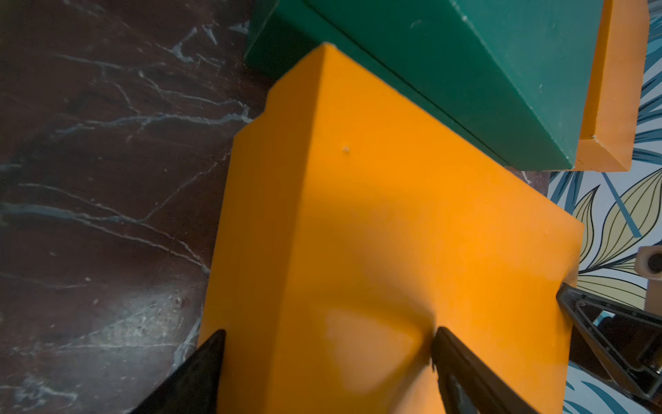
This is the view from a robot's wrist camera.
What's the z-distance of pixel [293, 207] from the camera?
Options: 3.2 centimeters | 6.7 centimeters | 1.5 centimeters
6.7 centimeters
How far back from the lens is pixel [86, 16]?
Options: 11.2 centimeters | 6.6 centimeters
11.2 centimeters
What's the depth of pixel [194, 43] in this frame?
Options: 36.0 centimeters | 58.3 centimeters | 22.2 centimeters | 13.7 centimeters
13.7 centimeters
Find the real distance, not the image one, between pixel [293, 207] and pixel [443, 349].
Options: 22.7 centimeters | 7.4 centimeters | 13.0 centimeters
7.4 centimeters
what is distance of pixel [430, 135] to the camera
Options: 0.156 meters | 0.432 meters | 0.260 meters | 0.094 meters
0.094 meters
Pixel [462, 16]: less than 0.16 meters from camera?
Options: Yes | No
Yes
